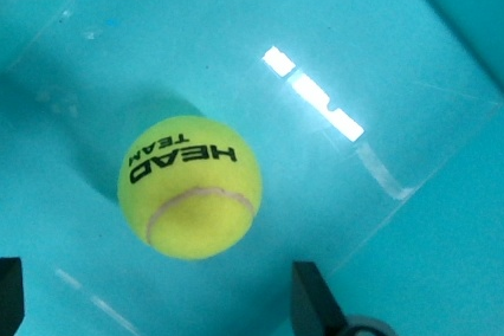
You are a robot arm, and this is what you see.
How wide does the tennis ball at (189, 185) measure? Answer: roughly 6.1 cm
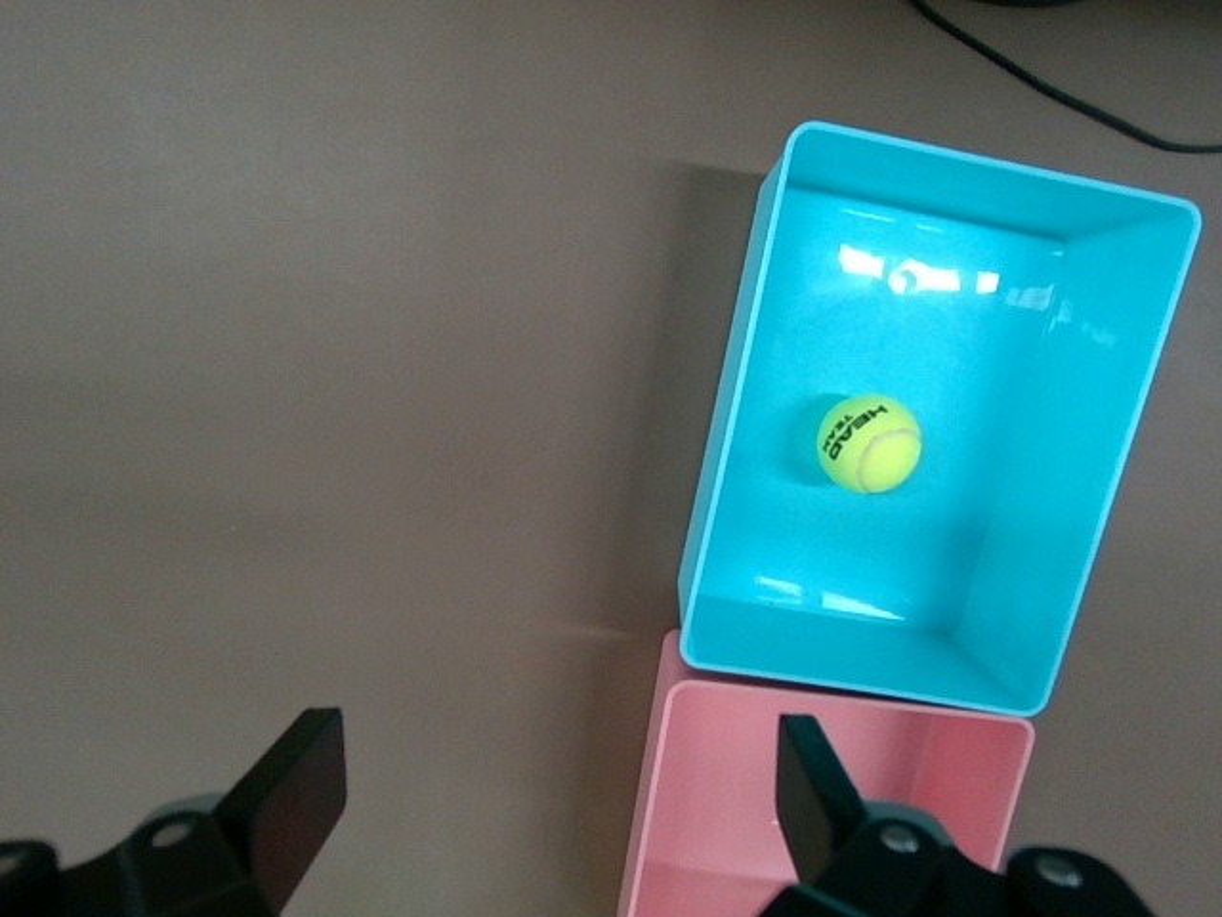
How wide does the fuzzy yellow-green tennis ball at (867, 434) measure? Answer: roughly 6.4 cm
